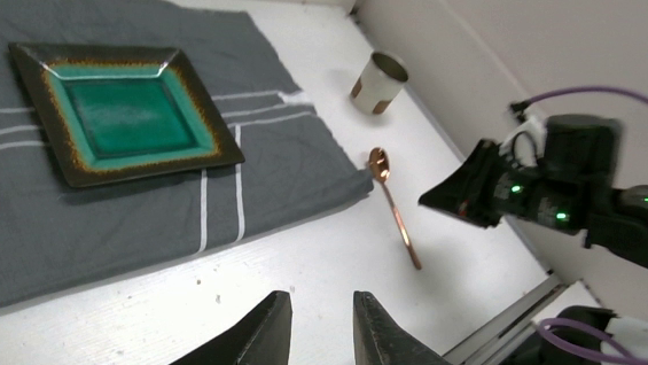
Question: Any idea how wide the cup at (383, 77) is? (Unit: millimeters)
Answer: about 67 mm

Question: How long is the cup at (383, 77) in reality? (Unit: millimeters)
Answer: about 102 mm

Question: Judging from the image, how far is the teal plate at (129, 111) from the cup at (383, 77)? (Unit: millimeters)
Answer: about 391 mm

